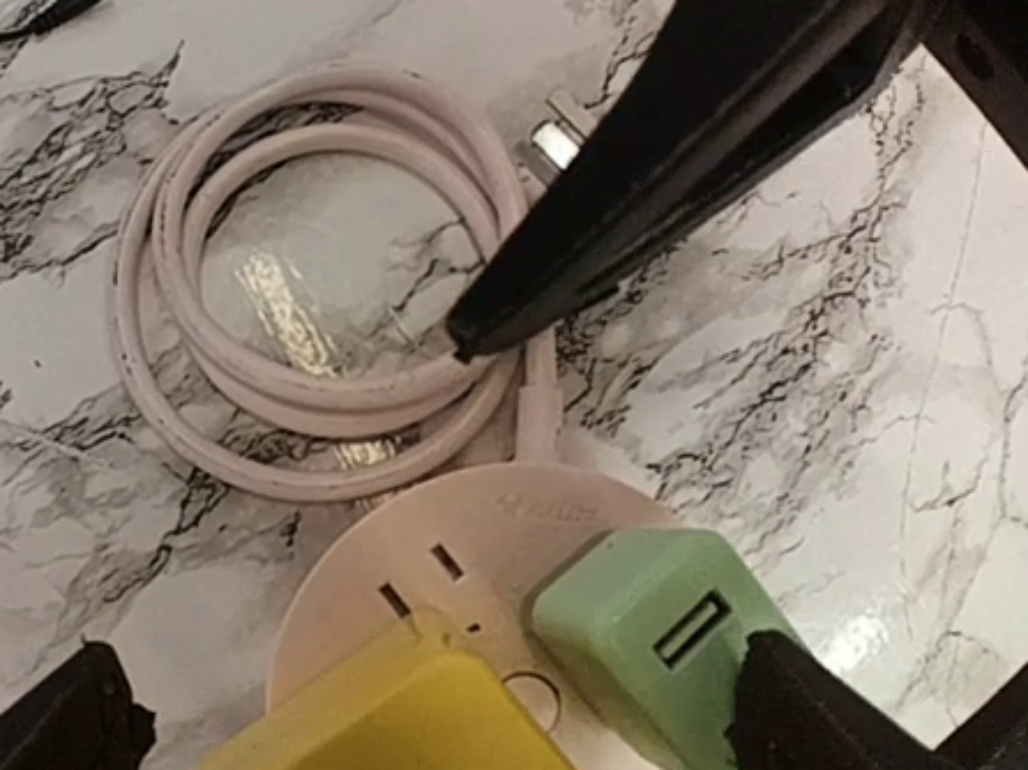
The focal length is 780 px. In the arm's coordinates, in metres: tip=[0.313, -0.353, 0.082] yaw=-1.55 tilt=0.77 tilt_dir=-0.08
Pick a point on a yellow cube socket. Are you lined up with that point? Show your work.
Yellow cube socket: at (409, 731)
Spot straight below the gripper: (434, 691)
Error right in the picture ≈ -0.004 m
Error up in the picture ≈ -0.004 m
Picture right, in the arm's axes = (cos(yaw), sin(yaw)) = (cos(-1.55), sin(-1.55)) = (0.021, -1.000)
Picture up, in the arm's axes = (-sin(yaw), cos(yaw)) = (1.000, 0.021)
Move = error right · picture right + error up · picture up = -0.004 · (0.021, -1.000) + (-0.004) · (1.000, 0.021) = (-0.004, 0.004) m
Goal = tip + move = (0.313, -0.353) + (-0.004, 0.004) = (0.309, -0.349) m
Length of the move = √((-0.004)² + 0.004²) = 0.006 m
Lined up (within 0.02 m)? 0.006 < 0.02, so yes
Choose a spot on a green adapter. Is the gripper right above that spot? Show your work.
Green adapter: at (651, 621)
Spot straight below the gripper: (434, 691)
Error right in the picture ≈ 0.030 m
Error up in the picture ≈ 0.007 m
Picture right, in the arm's axes = (cos(yaw), sin(yaw)) = (cos(-1.55), sin(-1.55)) = (0.021, -1.000)
Picture up, in the arm's axes = (-sin(yaw), cos(yaw)) = (1.000, 0.021)
Move = error right · picture right + error up · picture up = 0.030 · (0.021, -1.000) + 0.007 · (1.000, 0.021) = (0.008, -0.030) m
Goal = tip + move = (0.313, -0.353) + (0.008, -0.030) = (0.321, -0.383) m
Length of the move = √(0.008² + (-0.030)²) = 0.031 m
Lined up (within 0.02 m)? 0.031 ≥ 0.02, so no
